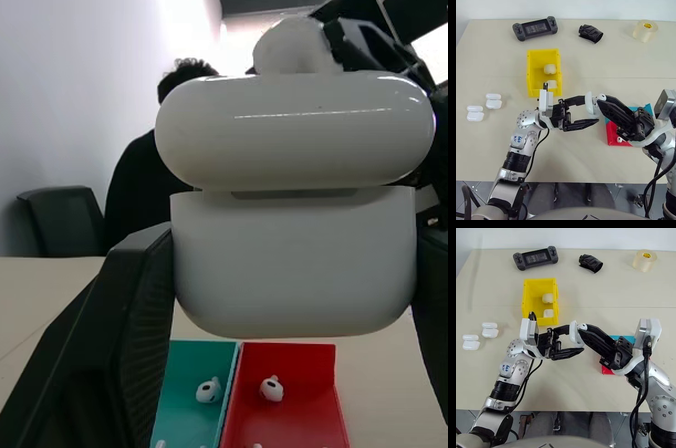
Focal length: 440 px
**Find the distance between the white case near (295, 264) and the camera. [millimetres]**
83 mm.

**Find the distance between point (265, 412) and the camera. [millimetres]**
308 mm.

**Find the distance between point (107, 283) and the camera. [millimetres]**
72 mm.

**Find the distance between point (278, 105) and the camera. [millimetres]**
75 mm.

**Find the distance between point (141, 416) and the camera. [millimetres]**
71 mm.

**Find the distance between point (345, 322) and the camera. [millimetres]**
82 mm.

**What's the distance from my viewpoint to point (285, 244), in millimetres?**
Approximately 84 mm.

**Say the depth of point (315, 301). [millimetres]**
The camera is 83 mm from point (315, 301).

